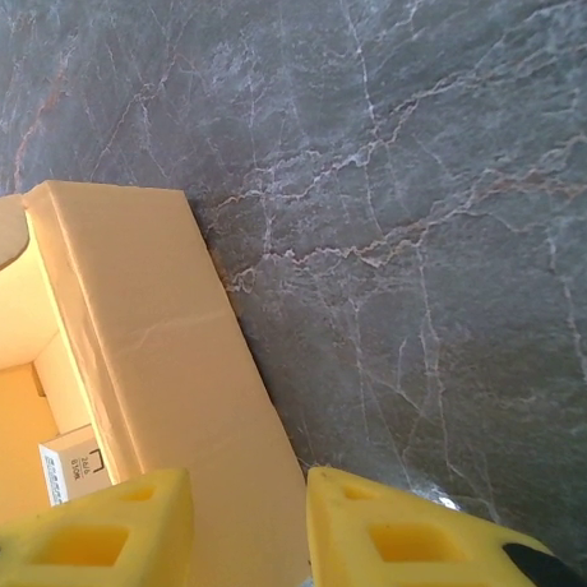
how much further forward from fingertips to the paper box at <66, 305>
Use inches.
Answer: roughly 1.0 inches
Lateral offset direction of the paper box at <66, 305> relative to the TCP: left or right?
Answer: left
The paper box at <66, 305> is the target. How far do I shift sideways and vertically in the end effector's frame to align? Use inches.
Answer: left 1.5 inches and up 1.0 inches
